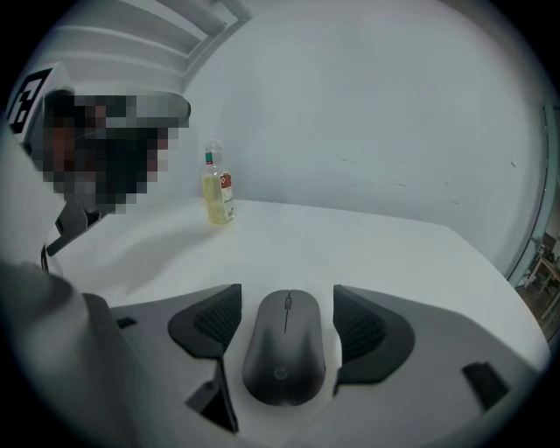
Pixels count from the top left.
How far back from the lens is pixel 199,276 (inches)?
Somewhere near 7.5 in.
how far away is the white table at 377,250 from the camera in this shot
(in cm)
24.8 cm or so.
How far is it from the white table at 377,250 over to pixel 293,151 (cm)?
That's roughly 51.3 cm.
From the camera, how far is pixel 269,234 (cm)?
Estimated at 31.0 cm.
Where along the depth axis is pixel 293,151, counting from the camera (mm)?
Roughly 557 mm.
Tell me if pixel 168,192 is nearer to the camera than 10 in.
no
